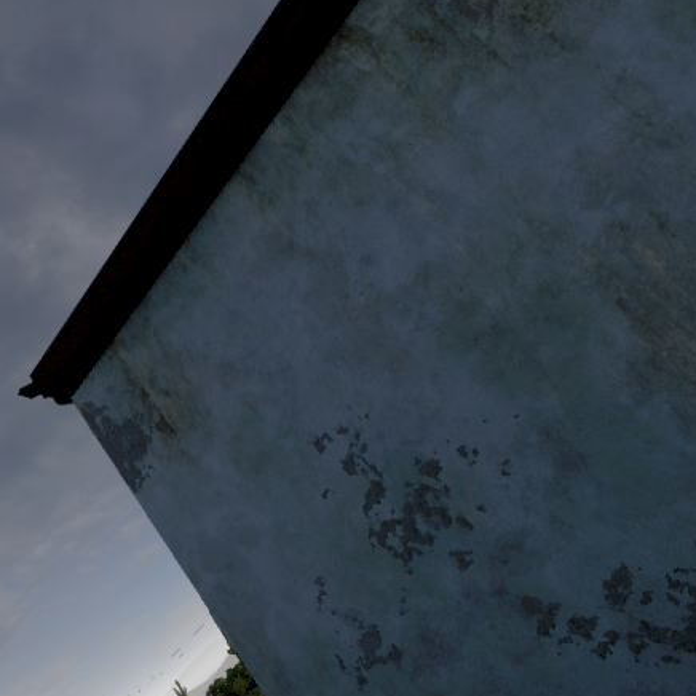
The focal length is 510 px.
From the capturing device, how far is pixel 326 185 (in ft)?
7.88

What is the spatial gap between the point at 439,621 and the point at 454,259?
156 cm

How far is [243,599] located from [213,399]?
1054mm

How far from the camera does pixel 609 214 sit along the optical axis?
1.88 m

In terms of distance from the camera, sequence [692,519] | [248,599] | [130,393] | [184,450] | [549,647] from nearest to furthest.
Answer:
[692,519] → [549,647] → [248,599] → [184,450] → [130,393]

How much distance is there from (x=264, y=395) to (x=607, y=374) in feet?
5.05

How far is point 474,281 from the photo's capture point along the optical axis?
6.86 feet

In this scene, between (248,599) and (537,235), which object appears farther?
(248,599)

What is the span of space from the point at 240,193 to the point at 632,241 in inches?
69.5

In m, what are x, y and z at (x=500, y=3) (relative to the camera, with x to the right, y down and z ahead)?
(0.59, -1.31, 2.08)

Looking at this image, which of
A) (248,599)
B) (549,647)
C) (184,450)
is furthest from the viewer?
(184,450)

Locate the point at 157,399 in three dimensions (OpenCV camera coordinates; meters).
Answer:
(-1.05, 0.29, 2.84)

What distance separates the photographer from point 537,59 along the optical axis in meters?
2.01

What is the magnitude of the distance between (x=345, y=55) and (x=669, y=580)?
2499 millimetres

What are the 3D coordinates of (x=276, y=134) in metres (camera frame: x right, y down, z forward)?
(-0.33, -0.98, 2.52)

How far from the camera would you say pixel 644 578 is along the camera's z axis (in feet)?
5.82

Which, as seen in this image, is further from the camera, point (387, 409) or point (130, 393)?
point (130, 393)

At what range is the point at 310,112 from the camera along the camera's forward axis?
2444 millimetres

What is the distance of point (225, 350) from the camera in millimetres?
2640

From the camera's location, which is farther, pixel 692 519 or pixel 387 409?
pixel 387 409

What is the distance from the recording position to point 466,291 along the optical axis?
210 centimetres

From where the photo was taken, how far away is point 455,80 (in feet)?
7.06

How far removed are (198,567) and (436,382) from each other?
1678mm
